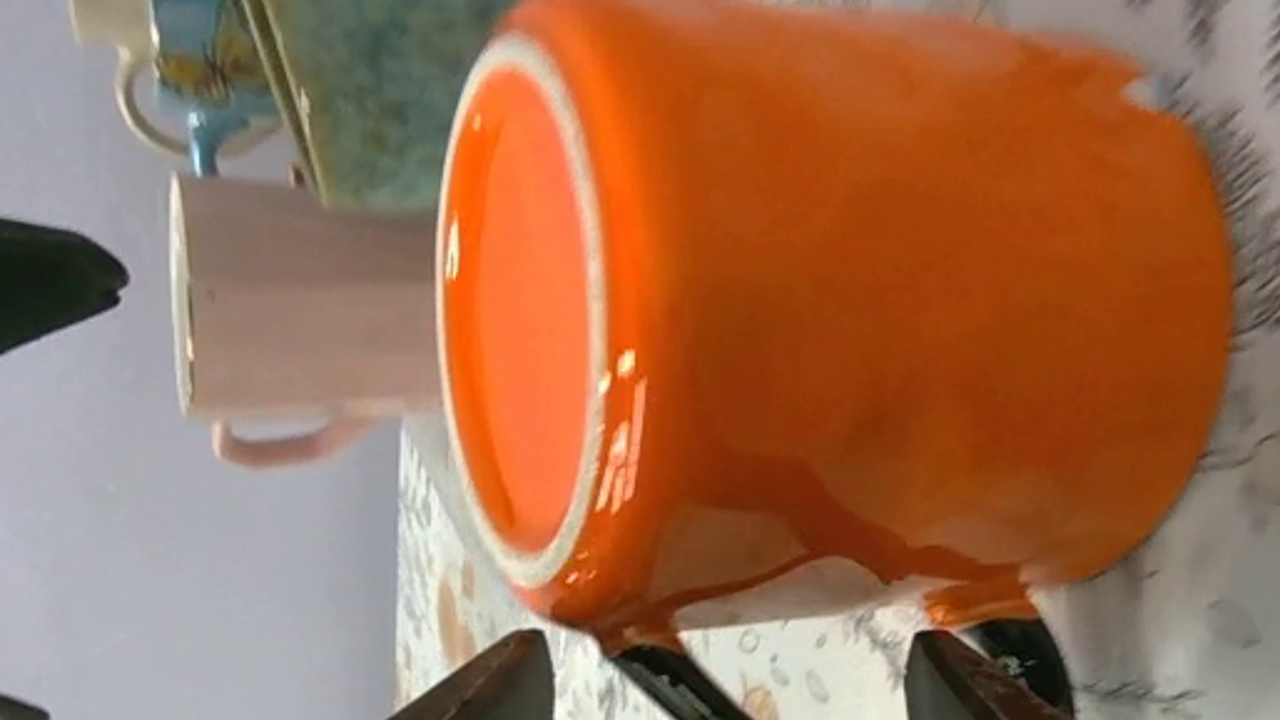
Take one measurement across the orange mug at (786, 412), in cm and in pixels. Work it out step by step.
True size ≈ 10.8 cm
Edges: (441, 372), (1195, 460)
Size in pixels = sqrt((1195 - 441)^2 + (460 - 372)^2) = 759 px
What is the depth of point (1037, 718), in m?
0.104
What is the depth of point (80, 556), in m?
0.633
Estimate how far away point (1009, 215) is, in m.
0.124
